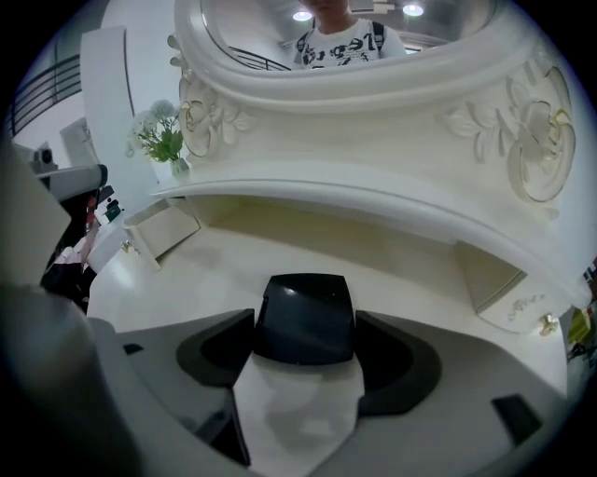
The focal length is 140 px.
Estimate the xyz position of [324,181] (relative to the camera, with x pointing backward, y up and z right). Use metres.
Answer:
(-0.078, 0.036, 0.014)

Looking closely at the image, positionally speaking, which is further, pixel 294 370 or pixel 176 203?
pixel 176 203

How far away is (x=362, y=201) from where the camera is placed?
6.7 cm

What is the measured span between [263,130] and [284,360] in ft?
0.84

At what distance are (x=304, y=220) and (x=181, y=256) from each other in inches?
7.75

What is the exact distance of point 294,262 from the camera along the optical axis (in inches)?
6.09

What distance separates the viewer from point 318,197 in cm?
7.6

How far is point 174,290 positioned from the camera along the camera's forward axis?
13.3cm

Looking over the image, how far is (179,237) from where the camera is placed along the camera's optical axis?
193mm

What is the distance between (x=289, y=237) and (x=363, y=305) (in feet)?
0.39

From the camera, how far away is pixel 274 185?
0.09m

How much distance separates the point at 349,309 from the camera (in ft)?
0.29

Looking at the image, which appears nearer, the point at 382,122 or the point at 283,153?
the point at 382,122

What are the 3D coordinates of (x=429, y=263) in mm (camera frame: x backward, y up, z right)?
(-130, -25, 153)

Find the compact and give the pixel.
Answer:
[304, 317]

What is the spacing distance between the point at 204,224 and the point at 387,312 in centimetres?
28.8

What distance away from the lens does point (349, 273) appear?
13.7cm

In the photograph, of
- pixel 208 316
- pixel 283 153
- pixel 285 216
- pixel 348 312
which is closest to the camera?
pixel 348 312
